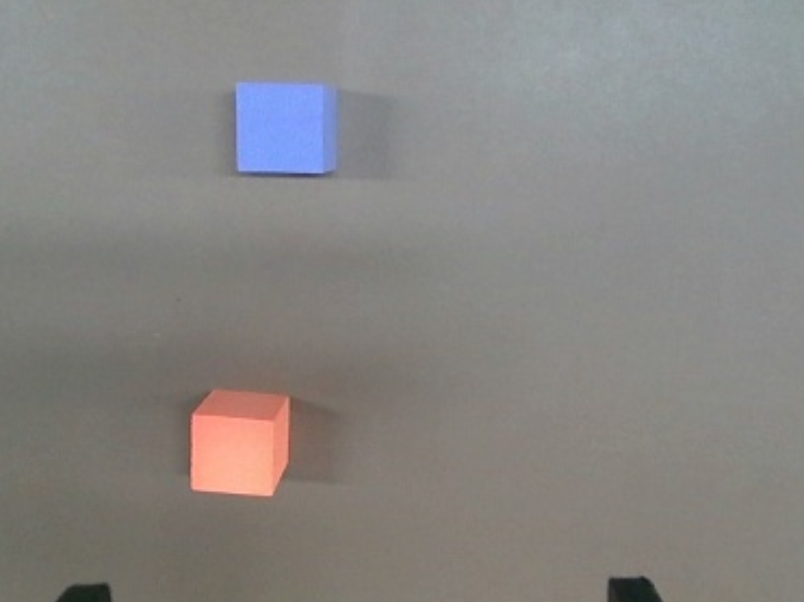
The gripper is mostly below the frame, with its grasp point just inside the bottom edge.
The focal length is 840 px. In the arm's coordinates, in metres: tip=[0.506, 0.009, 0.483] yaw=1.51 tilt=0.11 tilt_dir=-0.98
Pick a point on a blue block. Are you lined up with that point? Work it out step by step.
Blue block: at (289, 122)
Going straight down, the gripper lands at: (452, 252)
Offset right in the picture ≈ -0.107 m
Offset up in the picture ≈ 0.097 m
Picture right, in the arm's axes = (cos(yaw), sin(yaw)) = (cos(1.51), sin(1.51)) = (0.061, 0.998)
Picture up, in the arm's axes = (-sin(yaw), cos(yaw)) = (-0.998, 0.061)
Move = offset right × picture right + offset up × picture up = -0.107 × (0.061, 0.998) + 0.097 × (-0.998, 0.061) = (-0.103, -0.101) m
Goal = tip + move = (0.506, 0.009) + (-0.103, -0.101) = (0.403, -0.092) m
Length of the move = √((-0.103)² + (-0.101)²) = 0.144 m
Lined up (within 0.02 m)? 0.144 ≥ 0.02, so no
